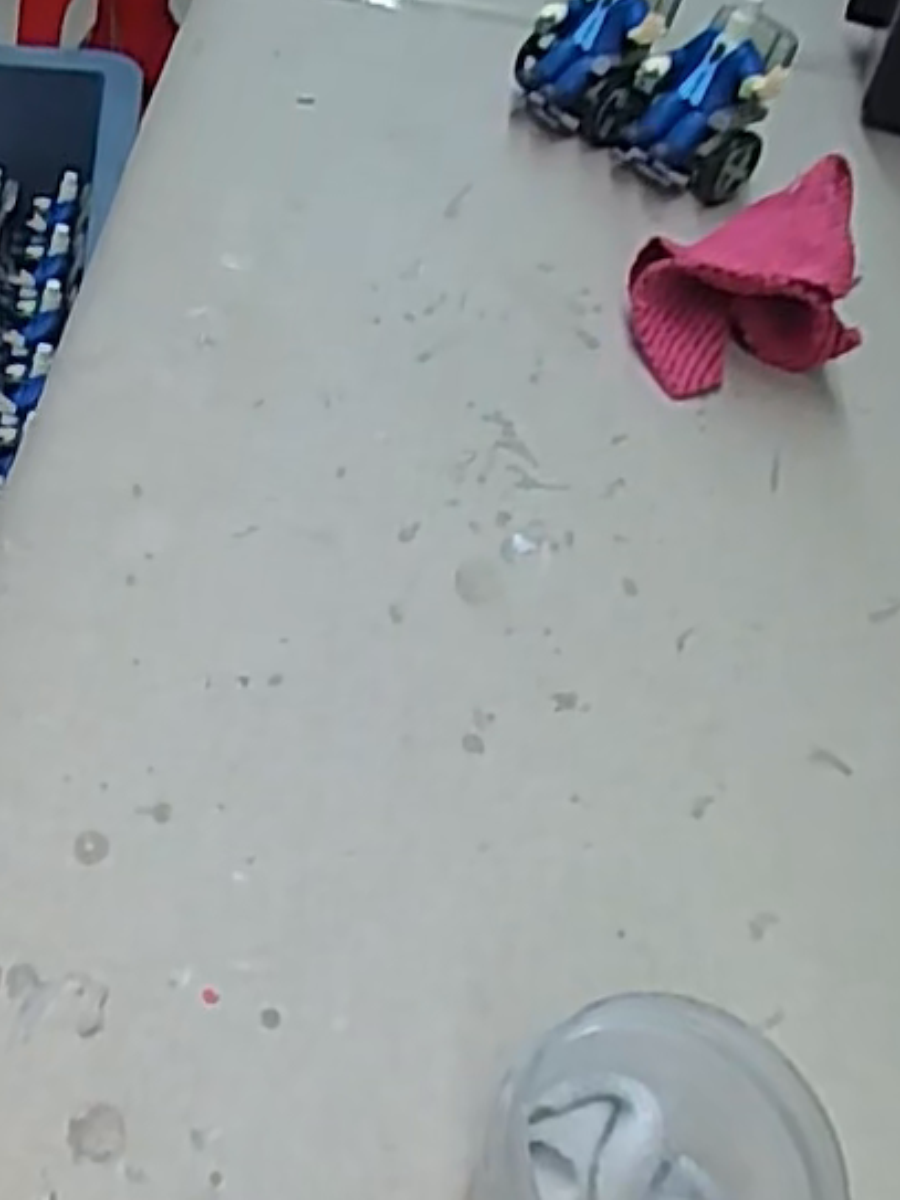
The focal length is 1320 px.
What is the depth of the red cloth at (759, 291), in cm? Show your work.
Opposite edges: (633, 348), (855, 242)
Real size: about 7.6 cm
Size in the image = sqrt((855 - 633)^2 + (348 - 242)^2) = 246 px
Depth = focal length * real size / size in the image = 1320 * 7.6 / 246 = 40.8 cm
